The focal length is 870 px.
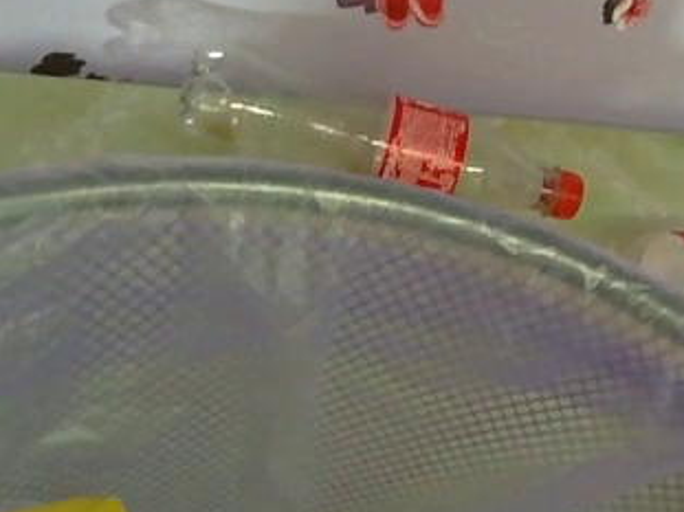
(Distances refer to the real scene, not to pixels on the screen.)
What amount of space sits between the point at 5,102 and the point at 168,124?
0.292 ft

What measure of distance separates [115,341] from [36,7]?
410 mm

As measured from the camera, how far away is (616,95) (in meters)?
0.639

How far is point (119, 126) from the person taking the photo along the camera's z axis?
522 mm

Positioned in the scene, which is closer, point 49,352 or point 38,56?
point 49,352

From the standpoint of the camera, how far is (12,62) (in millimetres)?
541

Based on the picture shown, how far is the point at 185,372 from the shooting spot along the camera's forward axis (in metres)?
0.173

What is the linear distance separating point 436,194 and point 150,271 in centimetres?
5.2

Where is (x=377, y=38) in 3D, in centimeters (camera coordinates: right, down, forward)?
(2.4, -14.3, 56.4)

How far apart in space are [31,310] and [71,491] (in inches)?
2.39

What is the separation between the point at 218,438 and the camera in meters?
0.192

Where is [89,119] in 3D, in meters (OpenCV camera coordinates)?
(-0.145, -0.080, 0.520)

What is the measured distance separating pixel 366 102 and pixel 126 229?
44.0 cm

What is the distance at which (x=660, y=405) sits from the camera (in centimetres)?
16.1

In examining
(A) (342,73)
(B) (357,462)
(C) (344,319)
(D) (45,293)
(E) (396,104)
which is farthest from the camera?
(A) (342,73)

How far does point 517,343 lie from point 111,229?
0.253 feet

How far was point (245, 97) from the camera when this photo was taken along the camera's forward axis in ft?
1.799

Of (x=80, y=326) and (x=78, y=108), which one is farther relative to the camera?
(x=78, y=108)

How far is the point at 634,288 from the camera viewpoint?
158 millimetres

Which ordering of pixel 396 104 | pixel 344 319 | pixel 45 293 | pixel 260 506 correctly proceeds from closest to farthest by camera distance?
pixel 45 293 → pixel 344 319 → pixel 260 506 → pixel 396 104

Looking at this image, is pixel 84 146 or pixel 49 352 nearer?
pixel 49 352

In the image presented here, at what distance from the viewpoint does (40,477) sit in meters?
0.184

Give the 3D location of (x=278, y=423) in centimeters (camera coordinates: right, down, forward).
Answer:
(-1.3, 3.5, 18.9)
